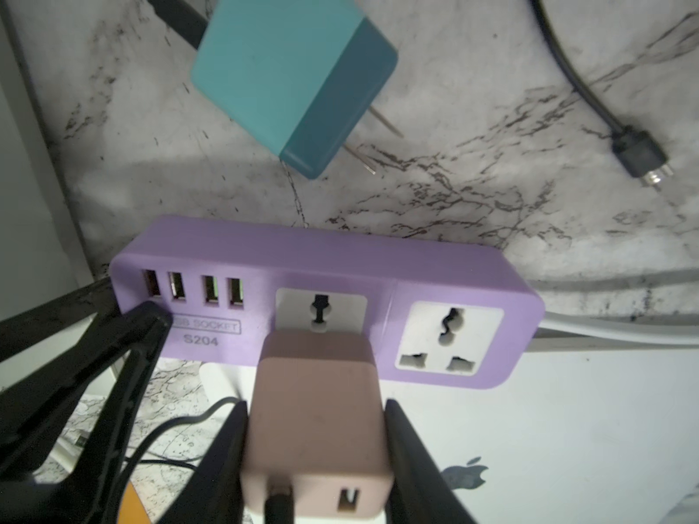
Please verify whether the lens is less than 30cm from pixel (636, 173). Yep.
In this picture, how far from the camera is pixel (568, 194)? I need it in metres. 0.132m.
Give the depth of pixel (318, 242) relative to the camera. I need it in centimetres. 11.5cm.
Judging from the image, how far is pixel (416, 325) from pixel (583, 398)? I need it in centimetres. 12.5cm.
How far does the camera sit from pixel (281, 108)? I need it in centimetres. 8.0cm.
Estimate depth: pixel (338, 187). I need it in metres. 0.123m.
